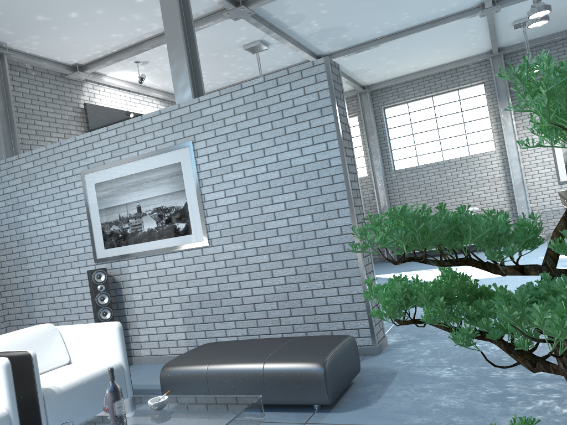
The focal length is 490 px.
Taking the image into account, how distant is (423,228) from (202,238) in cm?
412

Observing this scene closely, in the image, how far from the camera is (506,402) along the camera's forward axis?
2.72 m

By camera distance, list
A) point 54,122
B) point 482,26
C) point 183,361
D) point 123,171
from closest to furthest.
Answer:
point 183,361 < point 123,171 < point 54,122 < point 482,26

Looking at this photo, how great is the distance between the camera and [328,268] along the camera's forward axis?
13.7ft

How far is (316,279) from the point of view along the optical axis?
13.8 feet

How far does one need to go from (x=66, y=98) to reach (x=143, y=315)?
3.97 meters

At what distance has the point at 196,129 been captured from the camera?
4.67 metres

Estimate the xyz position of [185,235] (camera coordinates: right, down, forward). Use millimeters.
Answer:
(-947, 223, 4761)

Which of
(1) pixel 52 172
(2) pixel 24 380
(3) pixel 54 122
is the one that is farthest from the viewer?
(3) pixel 54 122

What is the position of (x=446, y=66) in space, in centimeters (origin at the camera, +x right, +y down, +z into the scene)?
(344, -309, 1039)

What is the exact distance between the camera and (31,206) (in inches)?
224

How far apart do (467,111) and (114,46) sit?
7.40 meters

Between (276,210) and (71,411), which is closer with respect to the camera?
(71,411)

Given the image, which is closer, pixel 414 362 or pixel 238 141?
pixel 414 362

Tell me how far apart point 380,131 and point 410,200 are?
1721 millimetres

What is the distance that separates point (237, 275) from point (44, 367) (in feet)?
5.63

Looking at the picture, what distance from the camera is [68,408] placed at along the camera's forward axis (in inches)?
126

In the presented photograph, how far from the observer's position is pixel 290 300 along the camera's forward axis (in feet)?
14.2

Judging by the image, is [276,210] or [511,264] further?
[511,264]

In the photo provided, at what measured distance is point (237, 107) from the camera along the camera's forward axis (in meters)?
4.47

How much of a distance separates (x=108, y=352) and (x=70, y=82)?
514 cm

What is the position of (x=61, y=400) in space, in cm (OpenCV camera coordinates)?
(-143, 121, 316)

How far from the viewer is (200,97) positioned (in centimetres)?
464
